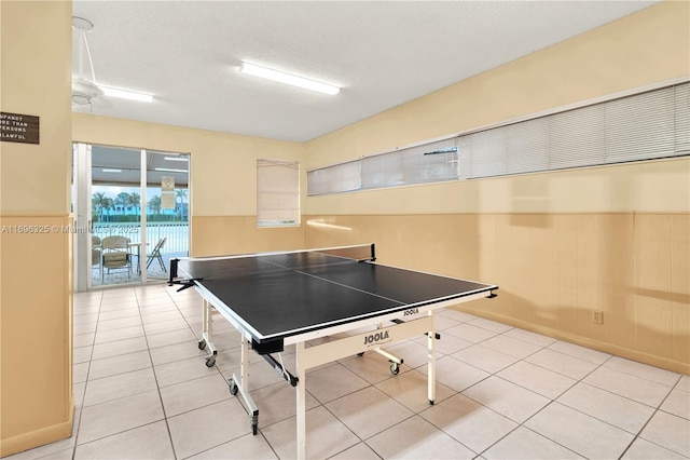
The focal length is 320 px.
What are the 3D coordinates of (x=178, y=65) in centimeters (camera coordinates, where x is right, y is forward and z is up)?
(-200, 384, 198)

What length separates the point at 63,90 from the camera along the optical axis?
192cm

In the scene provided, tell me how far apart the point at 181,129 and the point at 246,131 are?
4.10 feet

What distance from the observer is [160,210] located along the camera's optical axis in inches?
254

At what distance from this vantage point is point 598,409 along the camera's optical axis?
7.14 ft

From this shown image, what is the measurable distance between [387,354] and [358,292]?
1.01m

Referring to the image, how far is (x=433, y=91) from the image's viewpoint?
464cm

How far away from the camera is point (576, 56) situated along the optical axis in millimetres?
3227

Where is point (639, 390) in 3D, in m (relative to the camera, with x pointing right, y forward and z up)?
(2.23, 2.41, -1.21)

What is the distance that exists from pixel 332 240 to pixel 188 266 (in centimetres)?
412

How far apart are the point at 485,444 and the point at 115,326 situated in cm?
412

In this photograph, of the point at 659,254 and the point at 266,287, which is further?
the point at 659,254

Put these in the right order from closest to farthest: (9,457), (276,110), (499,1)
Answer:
(9,457), (499,1), (276,110)

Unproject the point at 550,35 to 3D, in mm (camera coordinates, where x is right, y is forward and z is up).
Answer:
(2067, 3215, 1958)

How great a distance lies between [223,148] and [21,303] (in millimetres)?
5616

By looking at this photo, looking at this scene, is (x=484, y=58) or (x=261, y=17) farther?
(x=484, y=58)

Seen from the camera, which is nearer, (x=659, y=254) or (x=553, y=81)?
(x=659, y=254)

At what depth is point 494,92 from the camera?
394 centimetres

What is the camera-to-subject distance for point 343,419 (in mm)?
2086

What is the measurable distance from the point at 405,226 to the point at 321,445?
376 cm

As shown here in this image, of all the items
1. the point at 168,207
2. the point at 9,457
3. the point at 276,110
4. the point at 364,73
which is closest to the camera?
the point at 9,457

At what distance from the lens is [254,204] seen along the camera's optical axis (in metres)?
7.35

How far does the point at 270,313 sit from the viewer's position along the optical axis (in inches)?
64.4
